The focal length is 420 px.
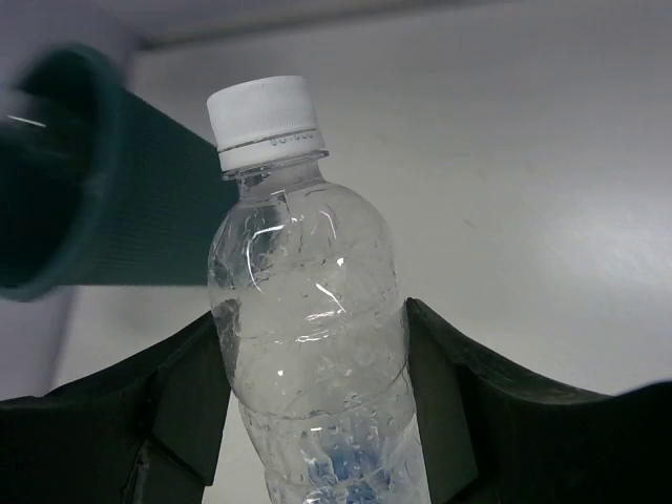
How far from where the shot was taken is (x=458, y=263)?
40.0cm

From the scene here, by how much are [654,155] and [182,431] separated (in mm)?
400

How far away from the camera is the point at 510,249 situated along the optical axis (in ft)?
1.24

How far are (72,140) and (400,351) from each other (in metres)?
0.46

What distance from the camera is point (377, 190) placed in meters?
0.45

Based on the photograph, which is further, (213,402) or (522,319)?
(522,319)

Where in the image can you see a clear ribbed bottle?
(305, 285)

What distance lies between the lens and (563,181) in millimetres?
365

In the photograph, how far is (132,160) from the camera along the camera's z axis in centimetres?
31.6

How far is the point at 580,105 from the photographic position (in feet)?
1.21

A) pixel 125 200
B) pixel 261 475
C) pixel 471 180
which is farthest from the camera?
pixel 261 475

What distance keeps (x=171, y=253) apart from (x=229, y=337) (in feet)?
0.99

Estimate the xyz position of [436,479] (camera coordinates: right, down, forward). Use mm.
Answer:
(25, 58, 106)

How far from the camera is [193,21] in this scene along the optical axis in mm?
658

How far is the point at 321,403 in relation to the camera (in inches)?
4.90

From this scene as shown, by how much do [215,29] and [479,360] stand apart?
0.69 meters

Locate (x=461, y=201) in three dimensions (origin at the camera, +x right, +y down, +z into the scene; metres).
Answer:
(0.121, -0.053, 0.407)

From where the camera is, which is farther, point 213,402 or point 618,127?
point 618,127
